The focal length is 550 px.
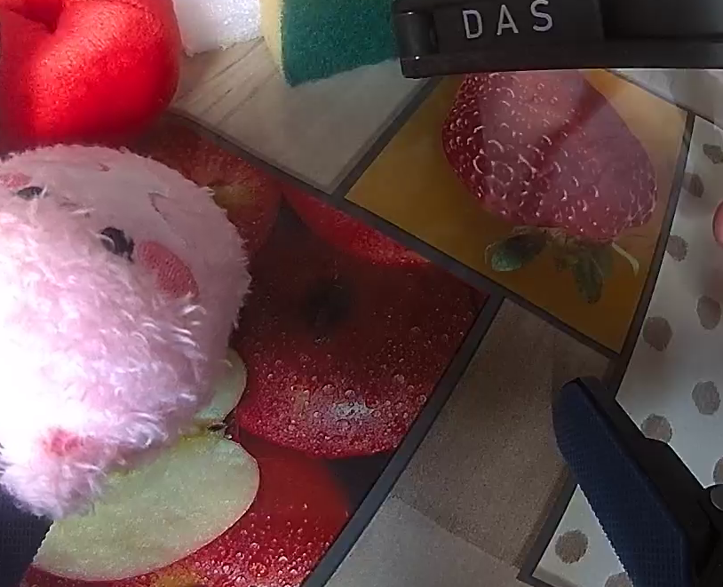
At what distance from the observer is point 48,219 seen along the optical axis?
0.231ft

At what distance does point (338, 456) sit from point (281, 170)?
0.077 metres

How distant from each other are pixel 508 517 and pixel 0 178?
0.117m

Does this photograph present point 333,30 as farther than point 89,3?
Yes

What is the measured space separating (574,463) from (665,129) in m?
0.119

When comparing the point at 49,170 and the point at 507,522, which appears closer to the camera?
the point at 49,170

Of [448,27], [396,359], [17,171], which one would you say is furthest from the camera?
[396,359]

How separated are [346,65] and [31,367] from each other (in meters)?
0.123

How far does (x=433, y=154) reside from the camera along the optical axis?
14.9 cm

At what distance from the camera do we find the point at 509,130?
0.505 ft

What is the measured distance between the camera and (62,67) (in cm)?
10.4

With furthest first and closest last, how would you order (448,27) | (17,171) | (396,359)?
(396,359) → (448,27) → (17,171)

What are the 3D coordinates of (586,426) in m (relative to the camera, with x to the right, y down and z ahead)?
(0.044, 0.027, 0.100)

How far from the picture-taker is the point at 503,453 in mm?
116

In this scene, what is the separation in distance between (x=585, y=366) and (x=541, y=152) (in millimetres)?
65

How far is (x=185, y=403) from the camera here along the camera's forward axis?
3.16 inches

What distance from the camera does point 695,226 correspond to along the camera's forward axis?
143 millimetres

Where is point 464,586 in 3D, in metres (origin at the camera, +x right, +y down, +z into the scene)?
(0.022, 0.062, 0.102)

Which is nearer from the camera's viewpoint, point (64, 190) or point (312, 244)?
point (64, 190)

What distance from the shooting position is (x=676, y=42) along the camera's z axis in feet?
0.218

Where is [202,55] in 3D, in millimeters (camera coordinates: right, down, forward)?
(-53, -79, 166)

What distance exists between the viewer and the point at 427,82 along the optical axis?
0.161m

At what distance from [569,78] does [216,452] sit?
0.155 meters
